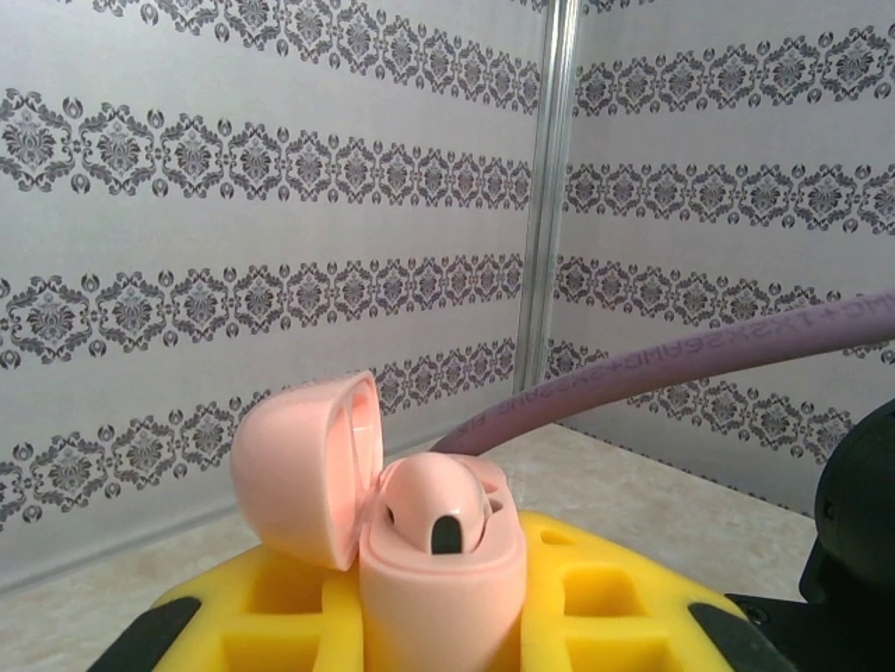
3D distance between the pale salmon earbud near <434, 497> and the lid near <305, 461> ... 1.6 cm
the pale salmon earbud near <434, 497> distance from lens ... 6.5 cm
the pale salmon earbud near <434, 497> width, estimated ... 1.3 cm
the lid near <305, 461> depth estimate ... 6.3 cm
